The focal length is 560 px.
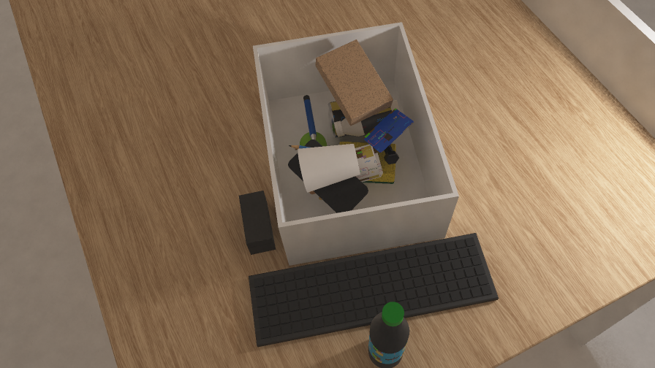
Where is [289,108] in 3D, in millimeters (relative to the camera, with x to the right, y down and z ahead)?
(-84, -166, 1232)

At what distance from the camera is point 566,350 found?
182.0 centimetres

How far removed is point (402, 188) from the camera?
3.680 ft

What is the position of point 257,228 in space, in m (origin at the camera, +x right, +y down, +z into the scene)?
(-0.129, 0.083, 1.036)

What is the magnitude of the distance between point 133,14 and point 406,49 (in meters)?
0.727

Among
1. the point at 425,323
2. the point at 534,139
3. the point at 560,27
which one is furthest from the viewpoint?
the point at 560,27

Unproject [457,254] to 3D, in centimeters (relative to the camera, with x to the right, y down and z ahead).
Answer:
(24.1, 13.0, 103.7)

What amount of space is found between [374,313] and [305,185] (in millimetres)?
257

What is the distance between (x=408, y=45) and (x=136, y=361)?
76.6 cm

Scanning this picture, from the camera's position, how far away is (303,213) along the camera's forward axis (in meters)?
1.104

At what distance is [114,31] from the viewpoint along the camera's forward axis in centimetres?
137.4

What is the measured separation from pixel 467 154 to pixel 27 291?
1661 millimetres

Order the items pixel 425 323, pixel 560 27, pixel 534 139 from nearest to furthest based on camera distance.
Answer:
pixel 425 323
pixel 534 139
pixel 560 27

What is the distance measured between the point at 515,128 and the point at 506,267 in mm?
317

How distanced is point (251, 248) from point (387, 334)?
34.2cm

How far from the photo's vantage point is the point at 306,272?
1.029m

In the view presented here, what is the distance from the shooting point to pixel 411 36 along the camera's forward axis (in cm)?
132.4

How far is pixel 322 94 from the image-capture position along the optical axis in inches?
49.09

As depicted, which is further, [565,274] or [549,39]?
[549,39]

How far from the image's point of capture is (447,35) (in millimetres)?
1320

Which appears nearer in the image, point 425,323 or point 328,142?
point 425,323

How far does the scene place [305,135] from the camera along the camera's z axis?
1.129 meters

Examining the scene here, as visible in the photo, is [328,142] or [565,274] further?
[328,142]
